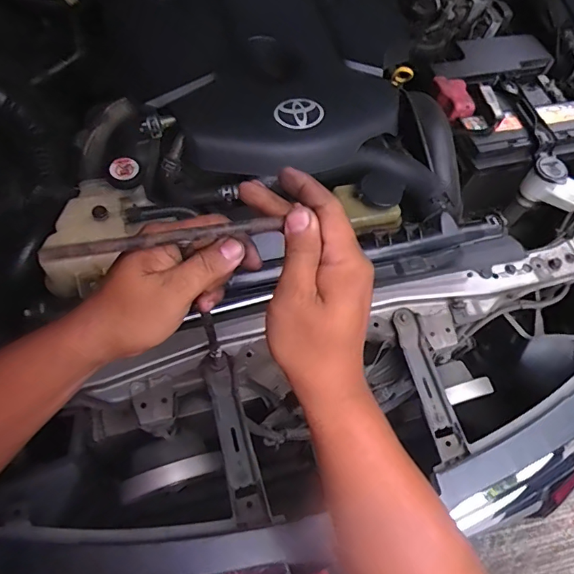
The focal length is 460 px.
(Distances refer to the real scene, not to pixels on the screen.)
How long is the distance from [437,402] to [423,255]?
0.698 ft

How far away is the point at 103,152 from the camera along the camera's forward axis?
28.17 inches

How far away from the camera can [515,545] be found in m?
1.476

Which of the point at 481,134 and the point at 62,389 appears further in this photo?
the point at 481,134

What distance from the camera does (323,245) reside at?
0.306 m

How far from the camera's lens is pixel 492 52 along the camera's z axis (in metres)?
0.974

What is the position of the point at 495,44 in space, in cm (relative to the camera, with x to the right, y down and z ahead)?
(44.2, -51.4, 98.1)

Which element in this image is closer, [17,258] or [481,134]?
[17,258]

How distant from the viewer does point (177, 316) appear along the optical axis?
1.058 feet

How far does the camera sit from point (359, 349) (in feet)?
1.002

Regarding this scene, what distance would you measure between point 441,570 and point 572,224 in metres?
0.653

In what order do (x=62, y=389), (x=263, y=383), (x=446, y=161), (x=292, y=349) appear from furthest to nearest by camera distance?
(x=446, y=161) → (x=263, y=383) → (x=62, y=389) → (x=292, y=349)

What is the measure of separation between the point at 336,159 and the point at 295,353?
482mm

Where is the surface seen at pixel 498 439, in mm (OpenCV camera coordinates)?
(271, 196, 594)

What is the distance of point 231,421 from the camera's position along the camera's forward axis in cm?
57.2

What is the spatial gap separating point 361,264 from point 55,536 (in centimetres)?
45.2

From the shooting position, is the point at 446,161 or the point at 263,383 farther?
the point at 446,161

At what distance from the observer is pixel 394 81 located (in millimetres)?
796

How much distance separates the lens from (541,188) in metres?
0.774

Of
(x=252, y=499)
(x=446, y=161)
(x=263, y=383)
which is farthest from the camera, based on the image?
(x=446, y=161)

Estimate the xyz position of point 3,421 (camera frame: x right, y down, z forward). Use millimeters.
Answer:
(-207, 99, 339)

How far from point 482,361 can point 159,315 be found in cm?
67.7

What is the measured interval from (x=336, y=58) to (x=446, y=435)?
1.946 ft
